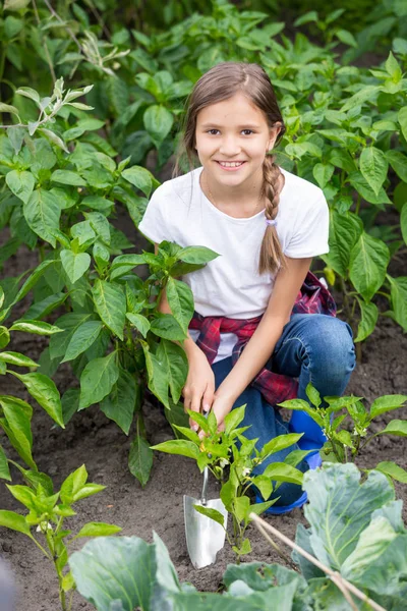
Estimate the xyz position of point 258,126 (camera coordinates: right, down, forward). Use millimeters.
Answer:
(146, -470, 2359)

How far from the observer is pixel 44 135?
2.71 m

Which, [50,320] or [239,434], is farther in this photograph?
[50,320]

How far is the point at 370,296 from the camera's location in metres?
2.72

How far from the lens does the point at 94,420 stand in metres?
2.92

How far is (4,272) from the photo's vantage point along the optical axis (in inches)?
149

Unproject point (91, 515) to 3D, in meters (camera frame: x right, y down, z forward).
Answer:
(-0.31, 0.59, 2.51)

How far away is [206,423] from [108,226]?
2.31ft

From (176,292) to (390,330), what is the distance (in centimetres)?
124

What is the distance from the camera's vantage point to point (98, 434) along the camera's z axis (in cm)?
288

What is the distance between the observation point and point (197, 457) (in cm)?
201

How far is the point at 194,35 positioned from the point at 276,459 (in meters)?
1.82

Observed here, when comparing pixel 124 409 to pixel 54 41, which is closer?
pixel 124 409

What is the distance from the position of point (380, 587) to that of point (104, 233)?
1247mm

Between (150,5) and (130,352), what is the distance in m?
2.87

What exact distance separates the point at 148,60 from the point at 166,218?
1.22 meters

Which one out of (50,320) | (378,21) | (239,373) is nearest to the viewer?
(239,373)

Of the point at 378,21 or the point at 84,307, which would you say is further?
the point at 378,21

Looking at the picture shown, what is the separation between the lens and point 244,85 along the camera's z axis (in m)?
2.32

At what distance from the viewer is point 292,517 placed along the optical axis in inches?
97.1

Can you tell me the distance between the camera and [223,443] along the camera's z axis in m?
2.03

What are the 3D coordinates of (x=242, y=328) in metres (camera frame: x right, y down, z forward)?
(0.12, 0.07, 2.65)

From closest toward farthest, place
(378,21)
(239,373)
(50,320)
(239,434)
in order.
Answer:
(239,434)
(239,373)
(50,320)
(378,21)
